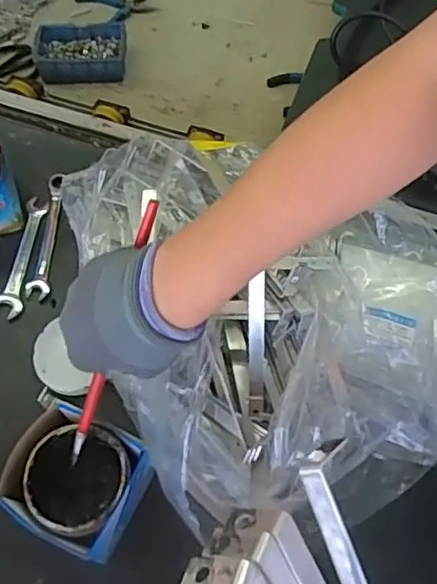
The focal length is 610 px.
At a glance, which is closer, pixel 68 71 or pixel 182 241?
pixel 182 241

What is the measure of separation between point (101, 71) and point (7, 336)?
0.467m

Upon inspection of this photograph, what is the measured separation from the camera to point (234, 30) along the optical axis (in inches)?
39.54

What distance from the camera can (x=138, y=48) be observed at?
3.222 feet

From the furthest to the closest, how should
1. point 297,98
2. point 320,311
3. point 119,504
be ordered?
point 297,98 > point 320,311 > point 119,504

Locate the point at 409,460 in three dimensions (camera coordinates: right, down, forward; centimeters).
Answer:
(18.5, 15.9, 61.0)

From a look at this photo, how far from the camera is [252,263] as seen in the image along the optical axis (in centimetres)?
38.6

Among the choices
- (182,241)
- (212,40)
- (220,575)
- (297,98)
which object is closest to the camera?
(220,575)

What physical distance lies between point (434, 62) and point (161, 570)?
49.0cm

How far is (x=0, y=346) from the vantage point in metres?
0.680

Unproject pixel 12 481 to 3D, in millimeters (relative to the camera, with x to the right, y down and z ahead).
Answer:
(-173, 155, 537)

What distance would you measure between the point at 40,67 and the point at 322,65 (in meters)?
0.438

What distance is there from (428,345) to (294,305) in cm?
15.6

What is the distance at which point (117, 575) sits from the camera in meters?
0.591

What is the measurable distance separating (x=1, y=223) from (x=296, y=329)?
37.3 centimetres

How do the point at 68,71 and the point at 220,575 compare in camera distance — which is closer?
the point at 220,575

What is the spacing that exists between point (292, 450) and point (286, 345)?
4.33 inches

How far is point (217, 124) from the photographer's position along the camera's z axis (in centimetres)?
91.9

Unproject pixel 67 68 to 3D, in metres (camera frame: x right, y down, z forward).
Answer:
(-0.238, -0.352, 0.917)

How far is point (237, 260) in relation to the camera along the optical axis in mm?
386

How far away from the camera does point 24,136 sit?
798mm

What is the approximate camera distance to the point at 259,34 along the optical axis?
39.38 inches

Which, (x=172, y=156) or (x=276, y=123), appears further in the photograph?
(x=276, y=123)
